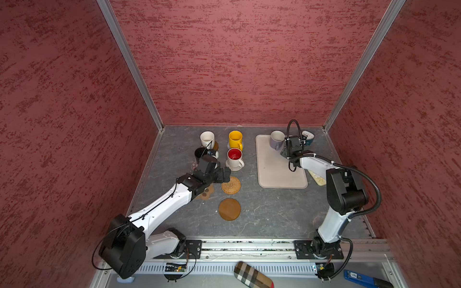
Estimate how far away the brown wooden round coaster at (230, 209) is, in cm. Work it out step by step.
Endpoints: (218, 209), (241, 209)
Actual size ≈ 11.3 cm
Size in the image = 241 - 218 = 23 px
Focal length ≈ 170 px
Depth = focal length × actual size / size in the image = 170 × 11.3 / 23 = 83.5 cm
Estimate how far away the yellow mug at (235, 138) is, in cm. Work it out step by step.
Endpoints: (235, 129), (235, 148)
Actual size ≈ 11.6 cm
Size in the image = 148 - 129 = 19 px
Depth = focal length × actual size / size in the image = 170 × 11.6 / 19 = 103.8 cm
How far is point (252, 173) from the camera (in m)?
1.00
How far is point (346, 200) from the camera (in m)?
0.50
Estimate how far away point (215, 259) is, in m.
0.74
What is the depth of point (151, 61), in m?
0.92
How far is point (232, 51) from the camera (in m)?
0.86
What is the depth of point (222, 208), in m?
0.87
